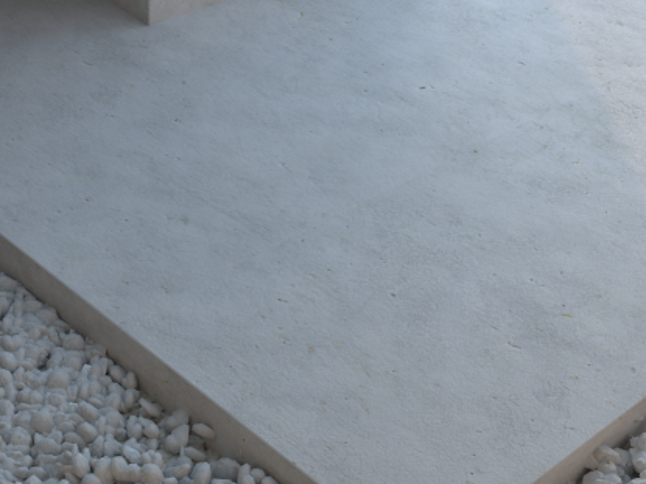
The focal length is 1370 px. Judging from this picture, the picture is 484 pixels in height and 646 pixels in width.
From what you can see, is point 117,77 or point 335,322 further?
point 117,77

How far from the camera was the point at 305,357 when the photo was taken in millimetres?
2542

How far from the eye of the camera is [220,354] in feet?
8.30

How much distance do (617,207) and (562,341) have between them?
521 millimetres

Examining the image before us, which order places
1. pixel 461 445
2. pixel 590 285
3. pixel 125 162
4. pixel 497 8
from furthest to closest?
pixel 497 8, pixel 125 162, pixel 590 285, pixel 461 445

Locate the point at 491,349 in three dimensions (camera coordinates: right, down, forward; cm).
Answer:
(32, 21, 261)

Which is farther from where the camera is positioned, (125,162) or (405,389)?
(125,162)

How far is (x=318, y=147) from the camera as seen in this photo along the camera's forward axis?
313 cm

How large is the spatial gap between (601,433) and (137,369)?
34.0 inches

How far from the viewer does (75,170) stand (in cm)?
297

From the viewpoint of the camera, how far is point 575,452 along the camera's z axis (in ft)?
7.87

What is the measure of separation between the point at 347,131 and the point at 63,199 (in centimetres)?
69

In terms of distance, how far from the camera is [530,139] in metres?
3.25

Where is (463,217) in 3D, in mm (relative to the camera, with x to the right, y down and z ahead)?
(302, -53, 2959)

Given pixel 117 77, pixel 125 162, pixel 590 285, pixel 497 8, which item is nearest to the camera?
pixel 590 285

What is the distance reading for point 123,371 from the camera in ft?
8.56

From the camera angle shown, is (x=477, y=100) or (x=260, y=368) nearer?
(x=260, y=368)

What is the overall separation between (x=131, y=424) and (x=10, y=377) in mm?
240

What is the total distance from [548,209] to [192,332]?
2.93ft

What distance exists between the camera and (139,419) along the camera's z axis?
2.49m

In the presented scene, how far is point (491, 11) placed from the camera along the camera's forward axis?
3.77 metres

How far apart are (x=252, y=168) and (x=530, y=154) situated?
652 millimetres

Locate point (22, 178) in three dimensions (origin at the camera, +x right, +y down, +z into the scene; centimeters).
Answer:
(-62, -13, 293)
